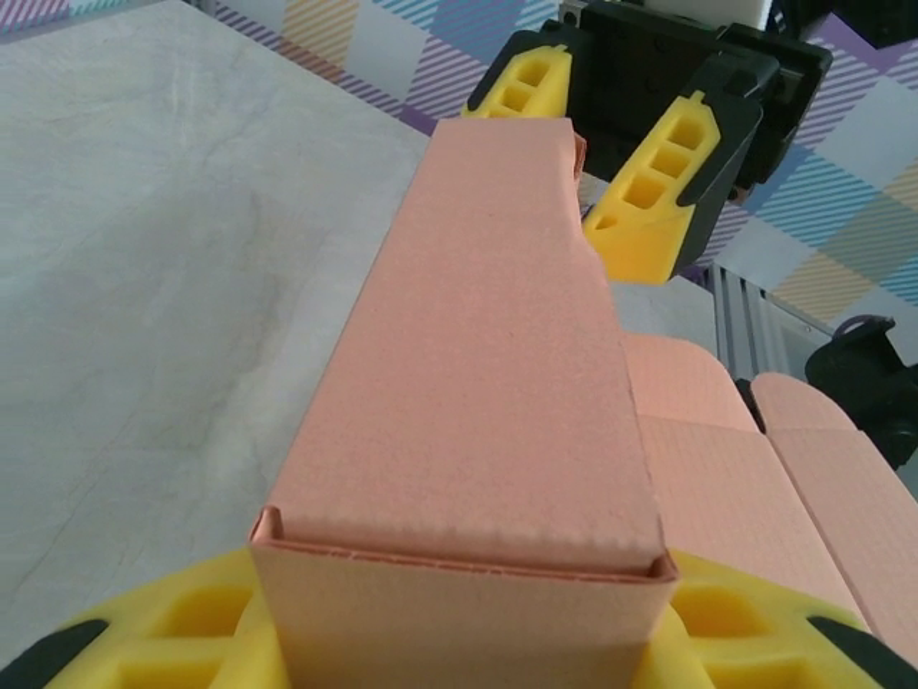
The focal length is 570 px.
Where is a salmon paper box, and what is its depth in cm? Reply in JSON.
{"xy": [456, 531], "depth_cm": 5.3}
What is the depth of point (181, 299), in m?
0.375
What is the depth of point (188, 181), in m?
0.449
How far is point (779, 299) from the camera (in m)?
0.716
